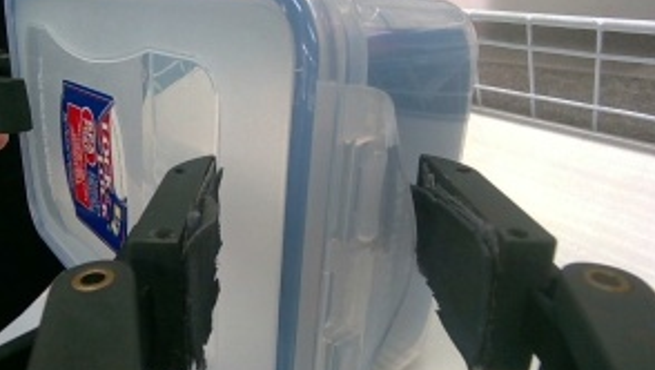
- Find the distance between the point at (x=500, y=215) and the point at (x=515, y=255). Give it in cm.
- approx. 0.9cm
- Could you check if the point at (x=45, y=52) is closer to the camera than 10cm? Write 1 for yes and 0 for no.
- 0
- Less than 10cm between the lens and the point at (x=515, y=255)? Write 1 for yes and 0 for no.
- 1
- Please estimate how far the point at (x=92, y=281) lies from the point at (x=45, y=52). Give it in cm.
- approx. 18.8cm
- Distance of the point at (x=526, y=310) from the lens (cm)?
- approx. 8.0cm
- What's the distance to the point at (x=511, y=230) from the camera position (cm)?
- approx. 8.0cm
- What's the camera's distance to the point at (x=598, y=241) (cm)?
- approx. 40.6cm
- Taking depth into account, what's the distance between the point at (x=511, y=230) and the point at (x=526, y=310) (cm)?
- approx. 1.3cm
